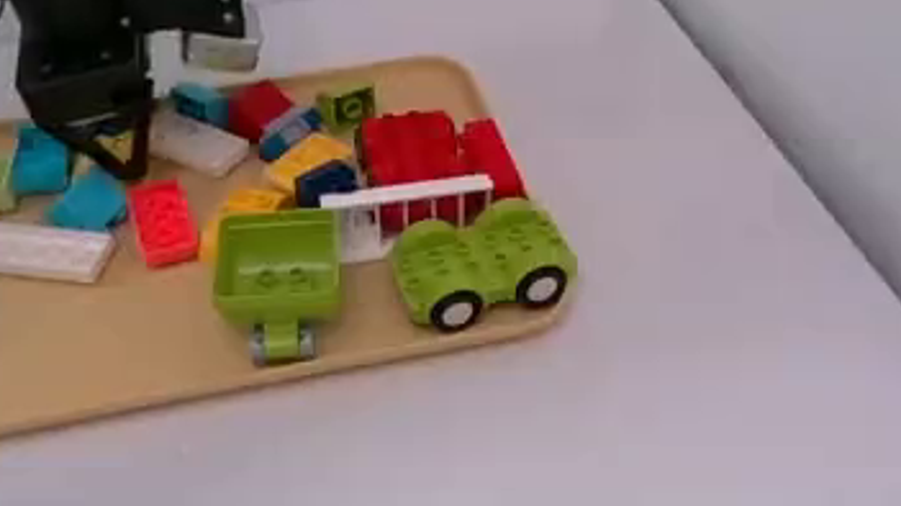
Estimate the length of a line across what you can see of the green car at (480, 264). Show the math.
True size: about 9.1 cm
Opposite edges: (400, 286), (563, 243)
Size in the image = sqrt((563 - 400)^2 + (286 - 243)^2) = 169 px
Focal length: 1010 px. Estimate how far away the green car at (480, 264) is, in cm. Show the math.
Depth = focal length * true size / size in the image = 1010 * 9.1 / 169 = 54.4 cm
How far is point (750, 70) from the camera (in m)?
0.717
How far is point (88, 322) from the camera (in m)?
0.552
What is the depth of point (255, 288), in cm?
52.0
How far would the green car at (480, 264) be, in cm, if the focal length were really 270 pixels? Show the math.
Depth = focal length * true size / size in the image = 270 * 9.1 / 169 = 14.5 cm
